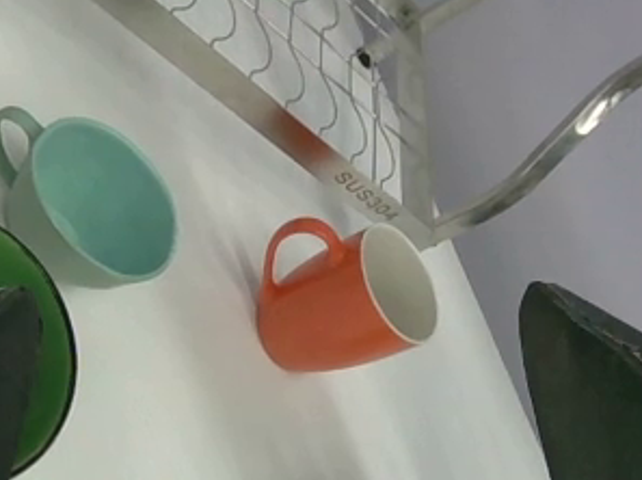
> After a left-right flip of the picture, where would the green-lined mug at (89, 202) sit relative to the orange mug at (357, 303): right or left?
right
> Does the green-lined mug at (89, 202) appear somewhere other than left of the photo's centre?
no
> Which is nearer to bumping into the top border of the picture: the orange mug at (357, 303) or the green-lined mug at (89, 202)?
the green-lined mug
